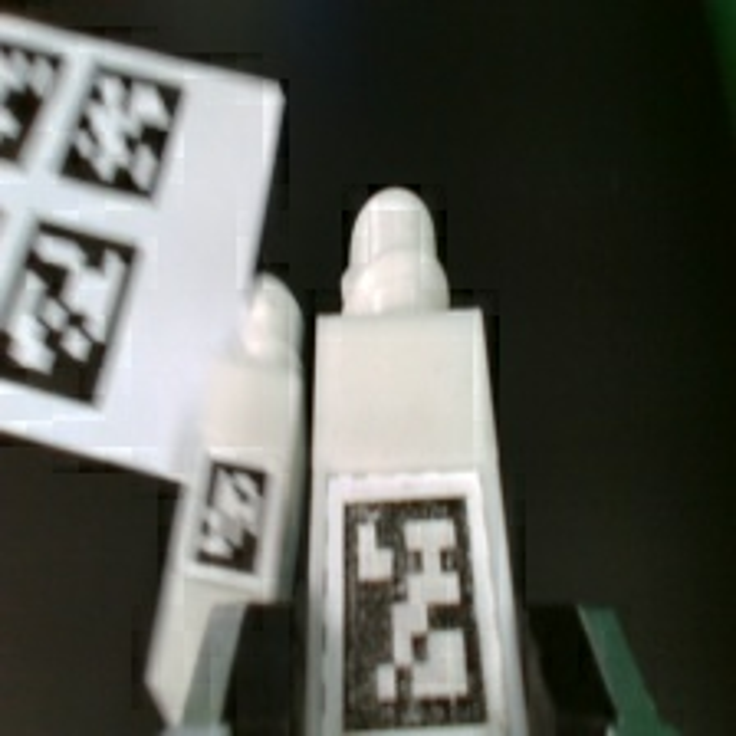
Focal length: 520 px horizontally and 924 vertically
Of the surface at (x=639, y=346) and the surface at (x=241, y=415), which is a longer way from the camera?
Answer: The surface at (x=639, y=346) is farther.
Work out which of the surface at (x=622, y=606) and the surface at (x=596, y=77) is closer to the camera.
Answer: Should be the surface at (x=622, y=606).
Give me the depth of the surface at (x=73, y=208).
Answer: Maybe 22.6cm.
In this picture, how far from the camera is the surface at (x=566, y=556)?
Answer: Roughly 19.1cm.
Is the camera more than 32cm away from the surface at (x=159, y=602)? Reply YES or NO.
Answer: NO
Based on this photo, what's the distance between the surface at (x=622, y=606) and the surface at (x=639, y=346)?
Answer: Roughly 7.1cm in a straight line.
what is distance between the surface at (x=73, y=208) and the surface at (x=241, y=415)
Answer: Roughly 11.7cm.
